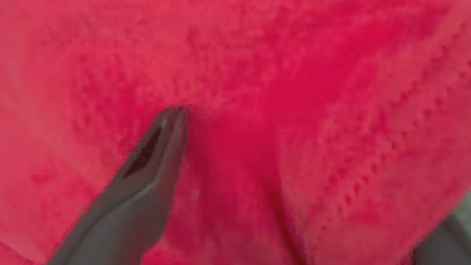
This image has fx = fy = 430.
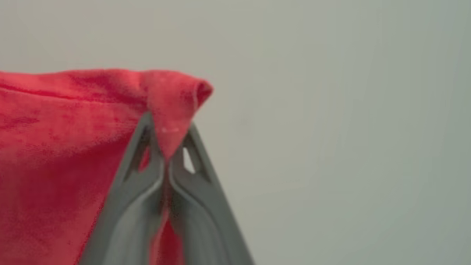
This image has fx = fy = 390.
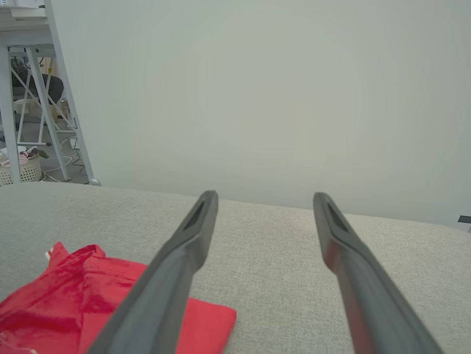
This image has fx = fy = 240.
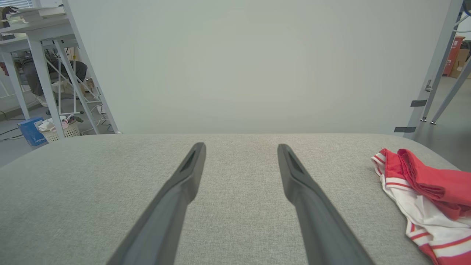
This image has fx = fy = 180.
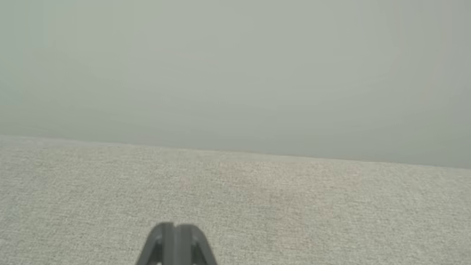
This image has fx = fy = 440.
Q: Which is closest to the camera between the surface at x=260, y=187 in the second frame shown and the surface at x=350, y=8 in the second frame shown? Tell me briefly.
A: The surface at x=350, y=8 in the second frame shown is closer to the camera.
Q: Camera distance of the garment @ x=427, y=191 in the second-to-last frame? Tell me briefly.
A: Roughly 22.4 cm.
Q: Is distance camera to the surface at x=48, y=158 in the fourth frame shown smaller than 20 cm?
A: no
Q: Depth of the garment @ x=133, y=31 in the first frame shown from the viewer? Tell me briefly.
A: 10.9 cm from the camera.
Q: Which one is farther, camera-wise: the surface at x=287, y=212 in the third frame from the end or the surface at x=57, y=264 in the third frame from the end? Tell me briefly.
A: Probably the surface at x=287, y=212 in the third frame from the end.
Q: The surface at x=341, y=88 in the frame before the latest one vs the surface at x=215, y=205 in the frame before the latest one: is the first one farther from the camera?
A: yes
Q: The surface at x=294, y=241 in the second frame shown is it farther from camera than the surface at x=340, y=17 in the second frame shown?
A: yes
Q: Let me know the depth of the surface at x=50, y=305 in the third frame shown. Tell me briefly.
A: About 23.1 cm from the camera.
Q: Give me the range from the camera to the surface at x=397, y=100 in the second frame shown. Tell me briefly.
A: The surface at x=397, y=100 in the second frame shown sits about 43.8 cm away.
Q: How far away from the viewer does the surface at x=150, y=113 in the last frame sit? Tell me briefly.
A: I'd say 66.8 cm.
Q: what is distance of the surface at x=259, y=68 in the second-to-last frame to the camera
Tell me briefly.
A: Maybe 58.4 cm.
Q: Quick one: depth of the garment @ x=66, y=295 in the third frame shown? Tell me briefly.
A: Close to 24.4 cm.
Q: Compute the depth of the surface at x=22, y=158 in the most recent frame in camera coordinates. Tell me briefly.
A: That's 41.3 cm.
